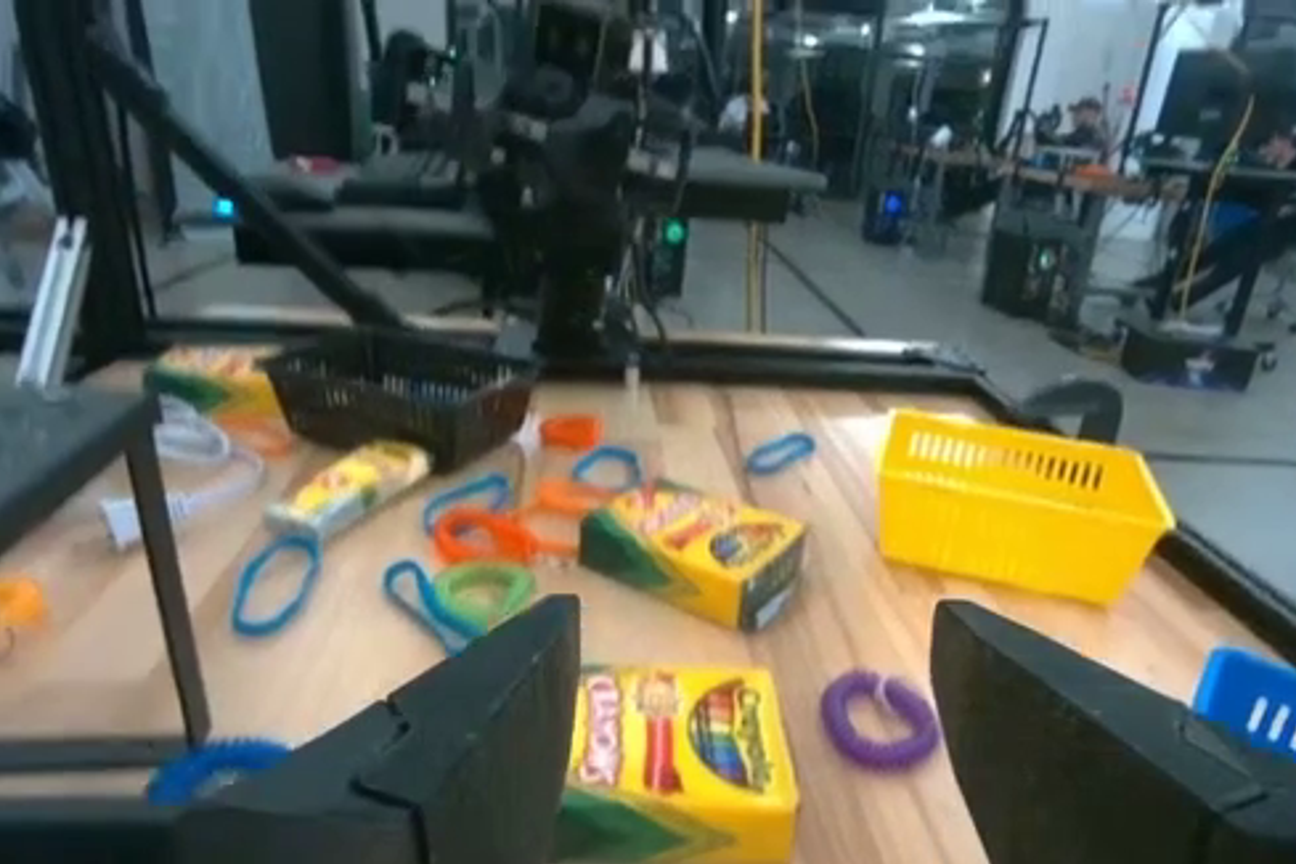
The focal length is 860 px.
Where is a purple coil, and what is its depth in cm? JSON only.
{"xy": [891, 756], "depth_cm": 33.1}
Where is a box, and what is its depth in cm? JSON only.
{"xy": [679, 785], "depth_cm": 27.9}
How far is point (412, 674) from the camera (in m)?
0.359
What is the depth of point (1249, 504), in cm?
277.9
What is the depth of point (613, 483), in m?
0.546
